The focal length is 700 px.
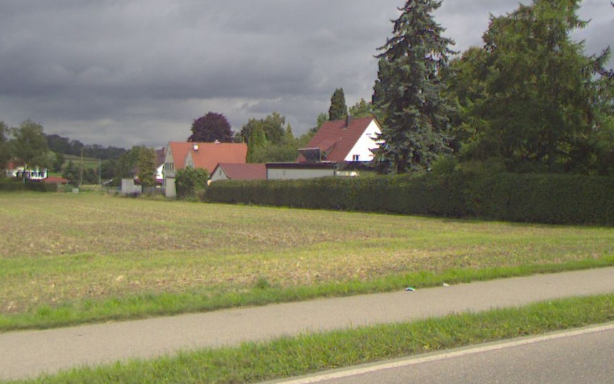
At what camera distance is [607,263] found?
51.5 feet

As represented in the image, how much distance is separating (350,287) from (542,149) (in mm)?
41904

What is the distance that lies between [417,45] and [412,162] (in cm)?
1015

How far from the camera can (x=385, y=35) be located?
66.1 meters

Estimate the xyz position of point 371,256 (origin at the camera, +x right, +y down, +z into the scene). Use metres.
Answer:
(1.59, 1.54, 17.79)

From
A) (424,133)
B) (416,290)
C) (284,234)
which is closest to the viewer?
(416,290)

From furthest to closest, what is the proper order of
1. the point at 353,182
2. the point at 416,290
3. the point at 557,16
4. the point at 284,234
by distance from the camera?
the point at 353,182, the point at 557,16, the point at 284,234, the point at 416,290

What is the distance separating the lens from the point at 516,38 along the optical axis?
1807 inches

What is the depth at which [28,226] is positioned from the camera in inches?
73.1

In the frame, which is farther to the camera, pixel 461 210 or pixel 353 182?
pixel 353 182

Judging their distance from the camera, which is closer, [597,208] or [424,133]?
[597,208]

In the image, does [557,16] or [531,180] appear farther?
[557,16]

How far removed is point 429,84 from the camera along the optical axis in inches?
2559

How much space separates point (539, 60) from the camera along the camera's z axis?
1772 inches

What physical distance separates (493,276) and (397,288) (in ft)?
7.75

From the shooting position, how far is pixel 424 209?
50.4 metres

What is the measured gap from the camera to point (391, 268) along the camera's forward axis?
14.2m

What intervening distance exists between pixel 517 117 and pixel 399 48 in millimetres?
24996

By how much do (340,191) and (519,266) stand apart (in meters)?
45.7

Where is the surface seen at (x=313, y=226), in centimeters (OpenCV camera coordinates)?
(24, 150, 3214)

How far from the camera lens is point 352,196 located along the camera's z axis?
193 feet

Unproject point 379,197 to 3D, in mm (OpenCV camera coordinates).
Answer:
(5586, 376, 55503)

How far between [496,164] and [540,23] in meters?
9.57
